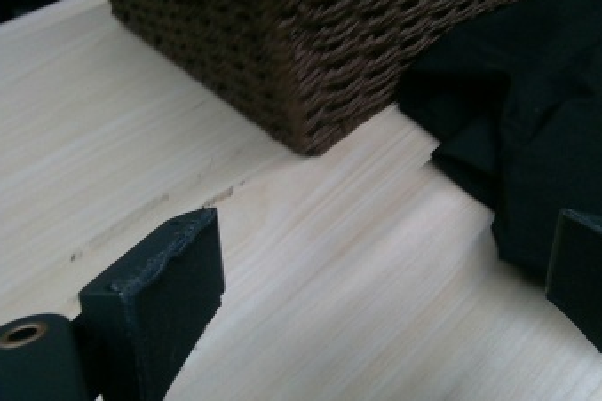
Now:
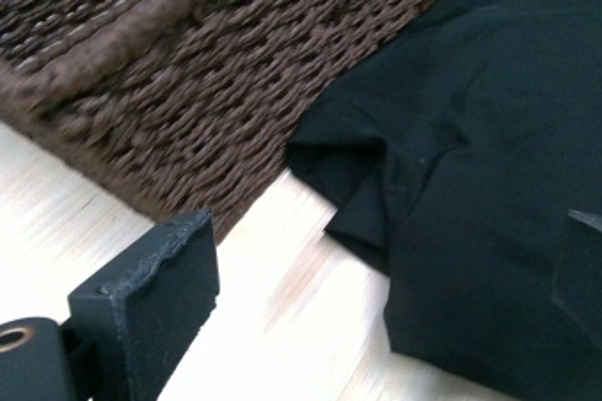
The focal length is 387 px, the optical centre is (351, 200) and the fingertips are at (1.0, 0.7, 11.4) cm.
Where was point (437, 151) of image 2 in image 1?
[553, 102]
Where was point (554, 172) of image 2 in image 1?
out of view
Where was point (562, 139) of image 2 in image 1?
out of view
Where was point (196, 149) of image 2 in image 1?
[335, 45]
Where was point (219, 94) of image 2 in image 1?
out of view
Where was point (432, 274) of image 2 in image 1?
[550, 195]
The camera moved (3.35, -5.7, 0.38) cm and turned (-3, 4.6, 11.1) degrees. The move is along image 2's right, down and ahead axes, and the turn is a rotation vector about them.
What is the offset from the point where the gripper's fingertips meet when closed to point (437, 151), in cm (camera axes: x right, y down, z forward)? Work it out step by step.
Same point in image 1: (553, 102)
Lens distortion: small
Without the rotation = (553, 102) rotated by (3, -4.6, -11.1) degrees = (494, 50)
Shift in y = 50 − 151 = -101 px
Pixels from centre = 50 − 200 = -150 px
Depth = (focal length × move down − pixels from centre × move ahead) ÷ shift = (387 × (-5.7) − (-150) × 0.38) ÷ (-101) = (-2205.9 − (-57)) ÷ (-101) = -2148.9 ÷ (-101) = 21.3 cm
Right of the camera = (x − centre x) × depth ÷ focal length = (437 − 351) × 21.3 ÷ 387 = 4.7 cm
Down from the camera = (y − centre y) × depth ÷ focal length = (151 − 200) × 21.3 ÷ 387 = -2.7 cm
From the fingertips = (right, down, depth) − fingertips = (4.7, -2.7, 21.3) − (1.0, 0.7, 11.4) = (3.7, -3.4, 9.9) cm
Would the fingertips close on that exact spot? no
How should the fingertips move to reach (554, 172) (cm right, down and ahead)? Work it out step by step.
Same point in image 1: out of view, so can't triangulate
Depth by eye ≈ 17.2 cm
Right of the camera = (x − centre x) × depth ÷ focal length = (554 − 351) × 17.2 ÷ 387 = 9.0 cm
Down from the camera = (y − centre y) × depth ÷ focal length = (172 − 200) × 17.2 ÷ 387 = -1.2 cm
From the fingertips = (right, down, depth) − fingertips = (9.0, -1.2, 17.2) − (1.0, 0.7, 11.4) = (8.0, -1.9, 5.8) cm
Would the fingertips close on that exact spot? no
